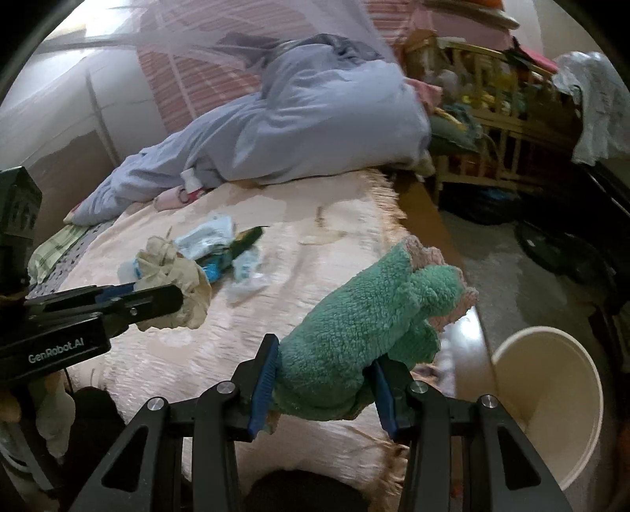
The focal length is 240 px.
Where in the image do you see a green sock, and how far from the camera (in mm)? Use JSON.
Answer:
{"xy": [362, 323], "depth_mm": 86}

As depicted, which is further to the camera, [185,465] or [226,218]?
[226,218]

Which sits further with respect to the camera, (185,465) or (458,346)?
(458,346)

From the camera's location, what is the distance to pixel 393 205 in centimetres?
34.3

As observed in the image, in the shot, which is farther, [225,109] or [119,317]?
[225,109]

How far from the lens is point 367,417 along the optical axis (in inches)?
6.57

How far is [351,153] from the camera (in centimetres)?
35.8

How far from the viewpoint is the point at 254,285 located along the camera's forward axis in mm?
295

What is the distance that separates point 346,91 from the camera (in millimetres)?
315

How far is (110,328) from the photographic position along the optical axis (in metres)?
0.081

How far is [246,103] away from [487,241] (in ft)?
3.392

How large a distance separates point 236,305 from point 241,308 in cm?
1.3

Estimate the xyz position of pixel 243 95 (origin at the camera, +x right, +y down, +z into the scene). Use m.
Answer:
(-0.465, -1.159, 1.166)

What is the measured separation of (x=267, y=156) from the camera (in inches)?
15.61

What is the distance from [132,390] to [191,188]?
0.508 metres

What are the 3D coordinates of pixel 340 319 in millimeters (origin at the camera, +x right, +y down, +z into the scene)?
(9, 15, 90)

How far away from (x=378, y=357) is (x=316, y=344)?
1.01 inches

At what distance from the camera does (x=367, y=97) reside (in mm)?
304
